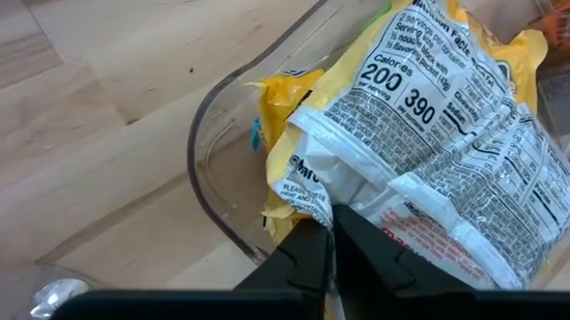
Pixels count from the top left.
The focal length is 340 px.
depth check: point (346, 208) beyond point (117, 84)?
Answer: no
checking depth order, point (390, 210) or point (173, 12) nearer the camera?
Answer: point (390, 210)
How far does point (121, 17) lie from the point of view of this shot? (Unit: cm)
Answer: 19.3
Camera distance of point (333, 203)? (Unit: cm)
Answer: 10.4
Need depth of point (118, 18) from the camera. (Unit: cm)
Answer: 19.2
Distance of point (118, 18) relative to point (346, 208)? (Unit: cm)
Answer: 17.3
